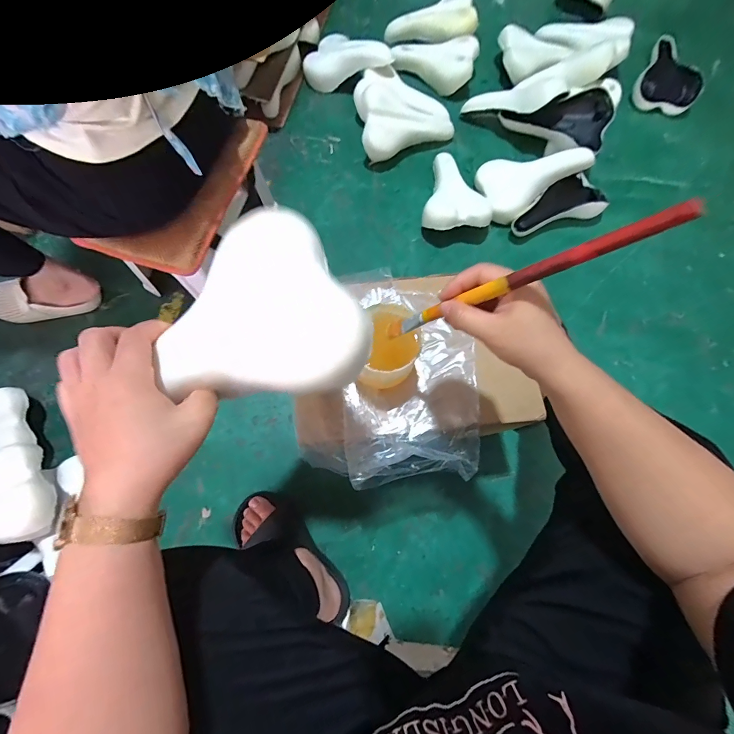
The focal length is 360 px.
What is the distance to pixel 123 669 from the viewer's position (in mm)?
211

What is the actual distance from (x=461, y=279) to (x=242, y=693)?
0.393 meters

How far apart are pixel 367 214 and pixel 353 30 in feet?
2.023

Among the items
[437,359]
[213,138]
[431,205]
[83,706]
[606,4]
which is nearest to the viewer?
[83,706]

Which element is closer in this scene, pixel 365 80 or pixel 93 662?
pixel 93 662

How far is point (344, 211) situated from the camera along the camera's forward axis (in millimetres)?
879

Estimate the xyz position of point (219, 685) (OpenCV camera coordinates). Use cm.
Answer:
(-11.5, 24.8, 27.8)

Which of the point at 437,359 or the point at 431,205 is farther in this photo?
the point at 431,205

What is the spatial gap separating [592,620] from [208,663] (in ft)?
1.111

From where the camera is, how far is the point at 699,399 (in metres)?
0.788

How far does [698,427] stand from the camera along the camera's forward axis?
0.784 m

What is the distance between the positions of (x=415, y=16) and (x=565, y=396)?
3.976 feet

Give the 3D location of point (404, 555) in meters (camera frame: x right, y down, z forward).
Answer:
(0.071, 0.360, 0.679)

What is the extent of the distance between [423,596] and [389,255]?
720mm

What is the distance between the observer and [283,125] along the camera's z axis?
0.949 meters

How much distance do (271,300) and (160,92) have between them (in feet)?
1.245

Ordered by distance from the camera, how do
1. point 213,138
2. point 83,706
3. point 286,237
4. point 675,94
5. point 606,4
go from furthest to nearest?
1. point 606,4
2. point 675,94
3. point 213,138
4. point 286,237
5. point 83,706

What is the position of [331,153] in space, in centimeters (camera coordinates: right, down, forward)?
(-9.2, -55.8, 92.9)

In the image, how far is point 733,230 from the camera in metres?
0.906

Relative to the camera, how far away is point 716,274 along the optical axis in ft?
2.878

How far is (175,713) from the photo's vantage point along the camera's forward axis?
0.230 meters

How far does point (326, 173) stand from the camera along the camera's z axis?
35.92 inches

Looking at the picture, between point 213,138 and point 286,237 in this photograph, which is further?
point 213,138
